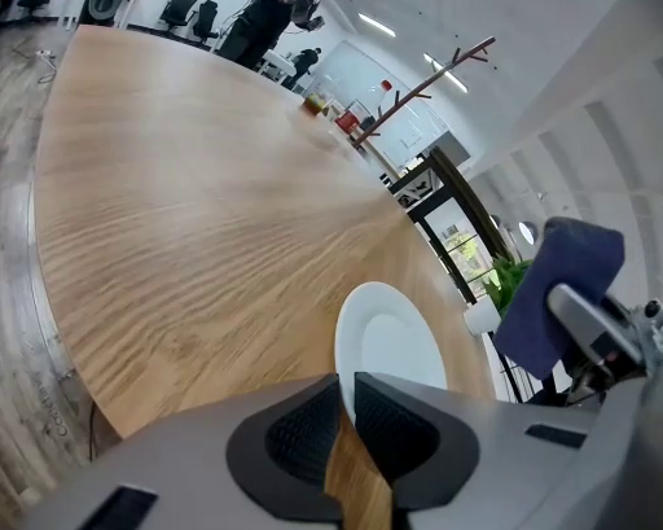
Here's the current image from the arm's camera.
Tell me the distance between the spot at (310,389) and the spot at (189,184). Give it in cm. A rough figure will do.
14
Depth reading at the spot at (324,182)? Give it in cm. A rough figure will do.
26
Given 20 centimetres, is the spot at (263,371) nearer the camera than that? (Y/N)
Y
